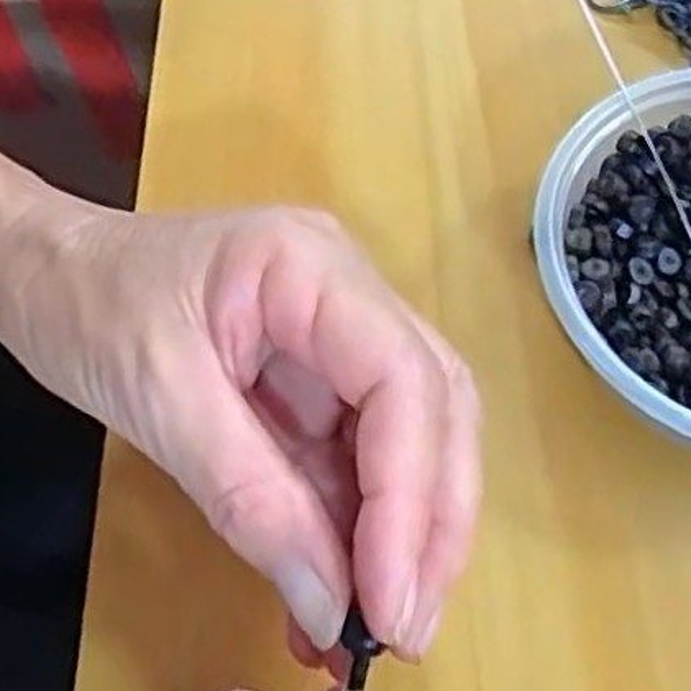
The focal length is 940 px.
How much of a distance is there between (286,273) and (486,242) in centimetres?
10.0

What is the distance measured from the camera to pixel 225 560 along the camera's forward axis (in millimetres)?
253

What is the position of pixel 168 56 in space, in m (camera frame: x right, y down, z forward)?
(-0.063, -0.103, 0.327)

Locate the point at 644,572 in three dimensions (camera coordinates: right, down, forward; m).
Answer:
(0.074, 0.054, 0.241)

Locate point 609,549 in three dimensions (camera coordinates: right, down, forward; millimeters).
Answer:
(66, 49, 244)

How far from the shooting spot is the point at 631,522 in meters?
0.246

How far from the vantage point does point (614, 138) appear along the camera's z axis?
0.832 feet

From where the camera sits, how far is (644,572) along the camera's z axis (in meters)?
0.241

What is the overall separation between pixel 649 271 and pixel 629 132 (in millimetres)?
40

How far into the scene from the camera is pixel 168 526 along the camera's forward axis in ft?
0.840

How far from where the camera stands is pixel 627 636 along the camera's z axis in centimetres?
23.7

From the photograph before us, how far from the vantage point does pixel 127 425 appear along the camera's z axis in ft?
0.700

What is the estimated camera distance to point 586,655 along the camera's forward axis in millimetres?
237

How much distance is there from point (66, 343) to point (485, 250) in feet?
0.411

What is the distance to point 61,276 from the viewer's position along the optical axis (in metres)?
0.224
